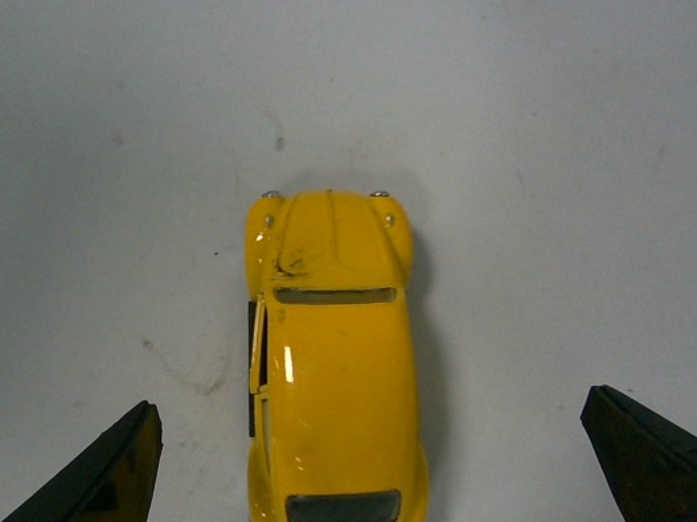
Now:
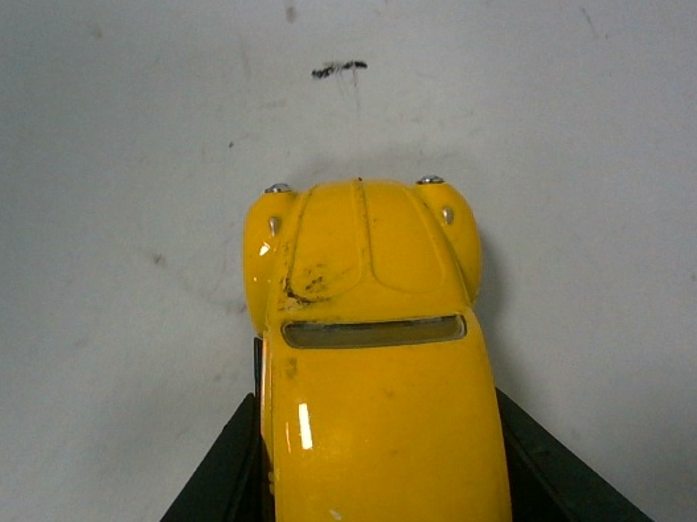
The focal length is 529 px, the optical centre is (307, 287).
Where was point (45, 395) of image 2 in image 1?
[39, 445]
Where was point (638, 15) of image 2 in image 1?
[555, 186]
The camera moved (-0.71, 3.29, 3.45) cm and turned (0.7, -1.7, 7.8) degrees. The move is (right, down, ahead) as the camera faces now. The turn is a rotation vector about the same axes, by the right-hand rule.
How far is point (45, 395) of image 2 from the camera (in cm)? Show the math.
Match in image 1: (39, 445)
Lens distortion: small
Without the rotation = (39, 445) rotated by (-0.7, 1.7, -7.8) degrees = (81, 483)
Shift in y = 483 - 395 = 88 px
Pixels from centre = 483 - 287 = 196 px
Depth = (focal length × move down - pixels from centre × move ahead) / shift = (529 × 3.29 - 196 × 3.45) / 88 = (1740.41 - 676.2) / 88 = 1064.21 / 88 = 12.1 cm
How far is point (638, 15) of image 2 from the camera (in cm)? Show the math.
Match in image 1: (555, 186)
Lens distortion: small
Without the rotation = (555, 186) rotated by (-0.7, 1.7, -7.8) degrees = (558, 157)
Shift in y = 157 - 15 = 142 px
Pixels from centre = 157 - 287 = -130 px
Depth = (focal length × move down - pixels from centre × move ahead) / shift = (529 × 3.29 - (-130) × 3.45) / 142 = (1740.41 - (-448.5)) / 142 = 2188.91 / 142 = 15.4 cm
